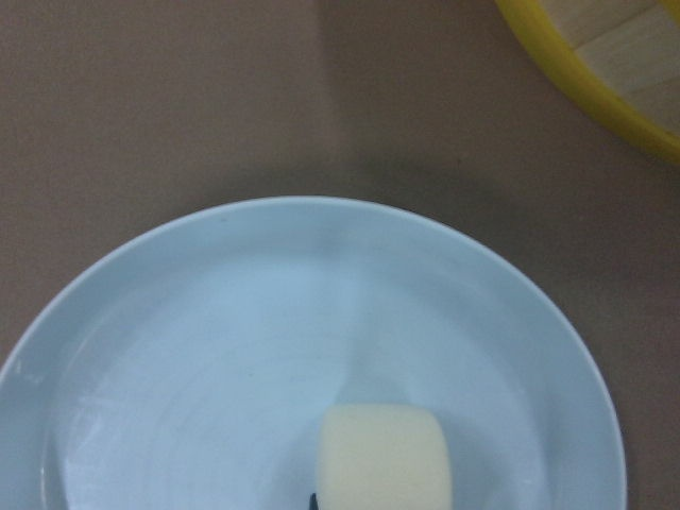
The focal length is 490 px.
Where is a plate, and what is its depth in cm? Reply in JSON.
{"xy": [213, 319], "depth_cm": 14.7}
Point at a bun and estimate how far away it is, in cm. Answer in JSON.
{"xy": [385, 457], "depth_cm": 12.9}
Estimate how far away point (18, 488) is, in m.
0.14
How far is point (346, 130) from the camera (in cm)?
14.6
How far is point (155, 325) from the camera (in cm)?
14.6
